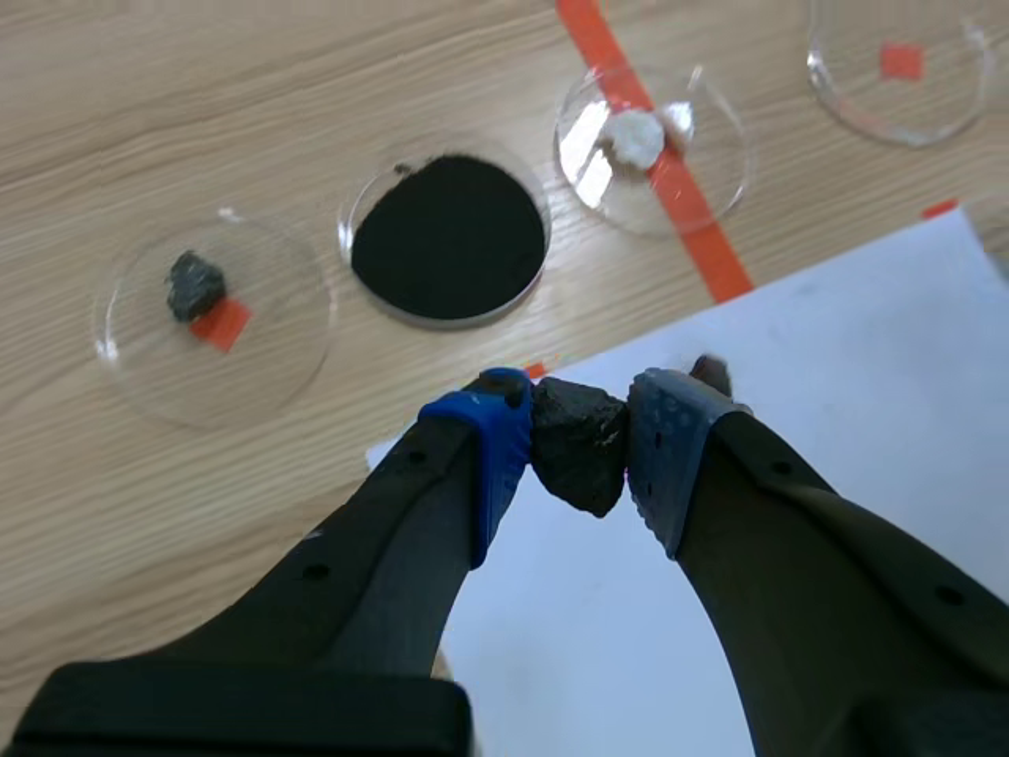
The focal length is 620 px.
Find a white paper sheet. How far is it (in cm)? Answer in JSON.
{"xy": [871, 355], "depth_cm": 27.2}
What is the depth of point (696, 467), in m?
0.117
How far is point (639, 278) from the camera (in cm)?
27.3
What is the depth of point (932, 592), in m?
0.072
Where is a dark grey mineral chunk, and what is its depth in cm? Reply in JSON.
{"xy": [579, 425], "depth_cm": 14.1}
